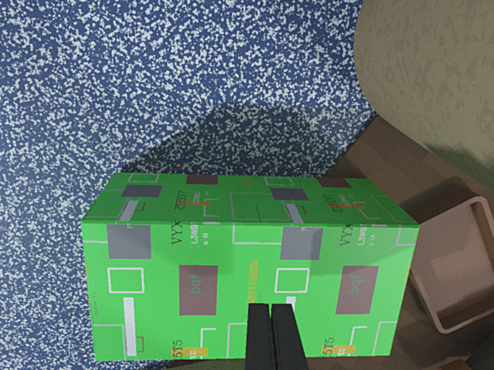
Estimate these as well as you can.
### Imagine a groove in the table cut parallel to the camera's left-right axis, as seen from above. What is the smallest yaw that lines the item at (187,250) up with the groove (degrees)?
3

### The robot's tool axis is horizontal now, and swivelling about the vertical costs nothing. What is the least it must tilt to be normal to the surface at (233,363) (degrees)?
0

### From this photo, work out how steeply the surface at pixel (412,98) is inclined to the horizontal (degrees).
87

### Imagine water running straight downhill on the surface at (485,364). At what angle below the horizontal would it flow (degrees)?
87

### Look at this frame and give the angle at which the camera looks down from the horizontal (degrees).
69

